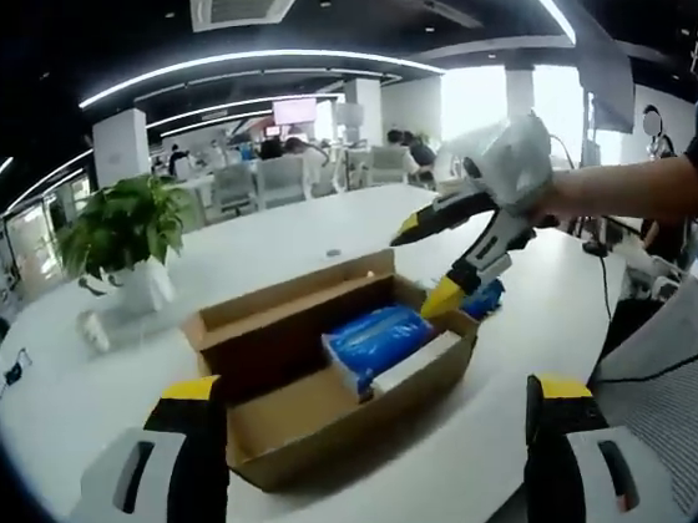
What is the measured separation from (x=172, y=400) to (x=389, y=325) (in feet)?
0.918

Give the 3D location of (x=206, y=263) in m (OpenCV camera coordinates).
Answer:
(-0.411, 0.004, 0.682)

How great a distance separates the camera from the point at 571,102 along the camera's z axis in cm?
271.8

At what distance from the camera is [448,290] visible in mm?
206

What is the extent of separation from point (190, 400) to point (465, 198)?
10.93 inches

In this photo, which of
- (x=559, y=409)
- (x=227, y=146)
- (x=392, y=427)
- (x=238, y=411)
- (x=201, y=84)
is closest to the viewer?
(x=559, y=409)

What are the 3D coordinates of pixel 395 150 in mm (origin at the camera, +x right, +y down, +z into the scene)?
(542, -1348, 2962)

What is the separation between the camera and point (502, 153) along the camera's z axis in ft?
0.536

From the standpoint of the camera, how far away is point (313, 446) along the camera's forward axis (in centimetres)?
18.6

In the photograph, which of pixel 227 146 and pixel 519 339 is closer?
pixel 519 339

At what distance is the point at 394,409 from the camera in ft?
0.763

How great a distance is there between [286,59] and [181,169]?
2.999 metres

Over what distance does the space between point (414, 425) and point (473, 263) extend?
0.193 meters

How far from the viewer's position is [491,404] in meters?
0.254

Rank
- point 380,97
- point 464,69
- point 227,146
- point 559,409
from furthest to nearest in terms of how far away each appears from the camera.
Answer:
point 380,97 > point 227,146 > point 464,69 > point 559,409

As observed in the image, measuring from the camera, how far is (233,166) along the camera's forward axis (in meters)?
2.782

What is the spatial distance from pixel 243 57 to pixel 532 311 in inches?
209.25

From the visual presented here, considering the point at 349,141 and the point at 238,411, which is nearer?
the point at 238,411

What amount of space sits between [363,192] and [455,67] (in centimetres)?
549.7

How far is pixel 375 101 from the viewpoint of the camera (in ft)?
19.521

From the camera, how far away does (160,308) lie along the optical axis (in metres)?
0.493

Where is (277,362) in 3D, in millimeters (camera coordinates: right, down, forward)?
(-95, 131, 318)

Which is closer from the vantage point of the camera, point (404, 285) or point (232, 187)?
point (404, 285)
